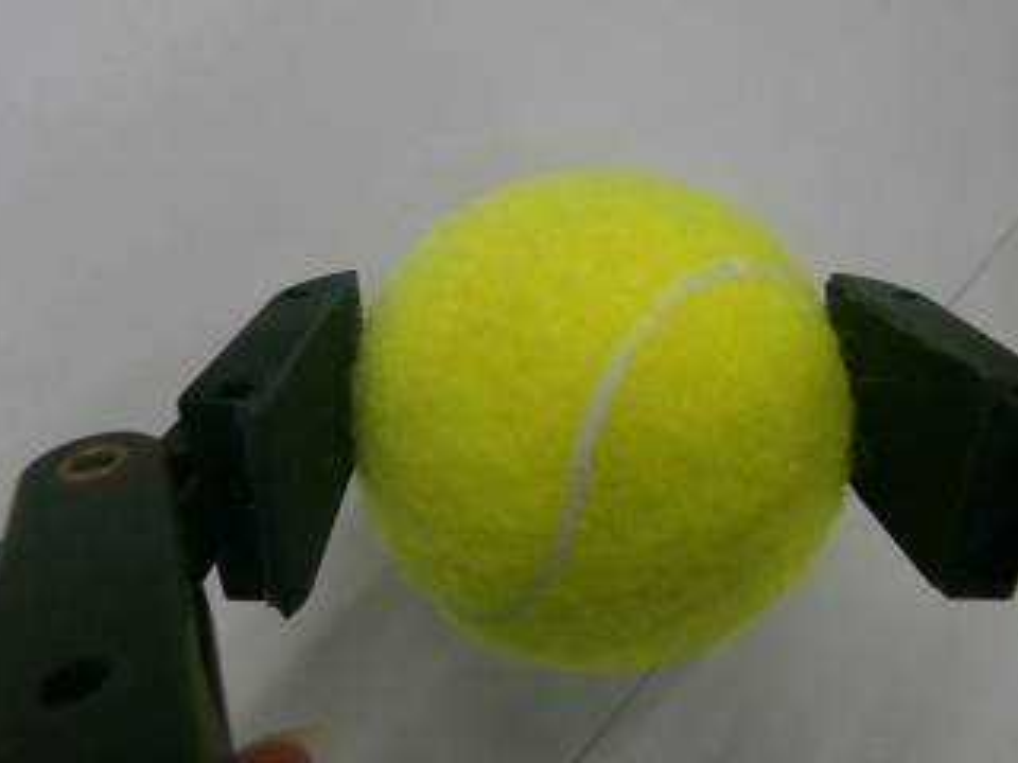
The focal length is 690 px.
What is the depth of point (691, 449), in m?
0.077
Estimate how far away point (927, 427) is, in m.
0.085
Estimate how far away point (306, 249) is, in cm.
14.1
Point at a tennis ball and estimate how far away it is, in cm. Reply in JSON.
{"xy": [606, 405], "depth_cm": 7.6}
